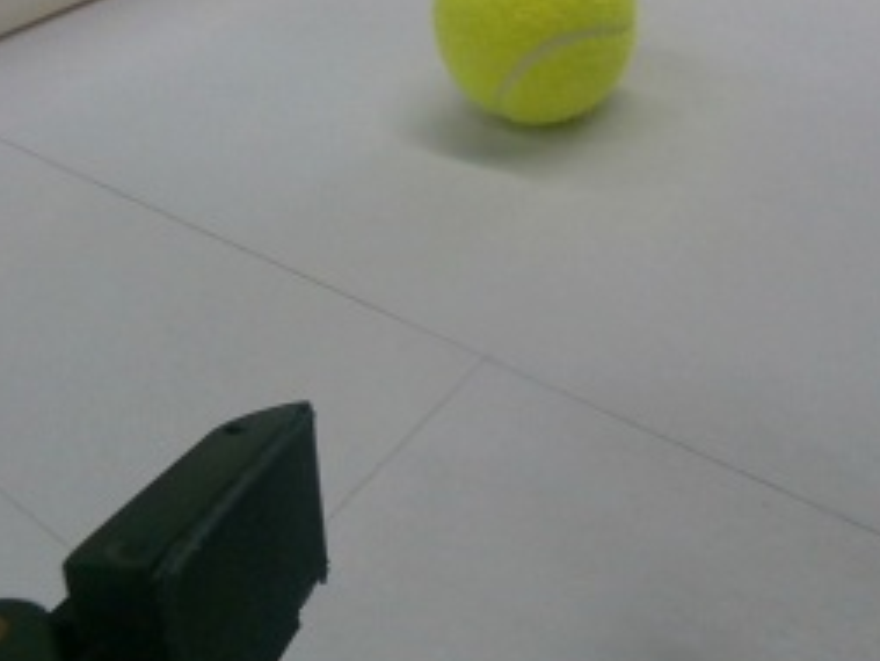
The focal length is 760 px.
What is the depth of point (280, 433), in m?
0.09
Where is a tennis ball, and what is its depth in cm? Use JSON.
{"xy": [533, 43], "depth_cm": 22.5}
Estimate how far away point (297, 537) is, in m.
0.09
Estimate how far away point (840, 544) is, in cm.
15.2
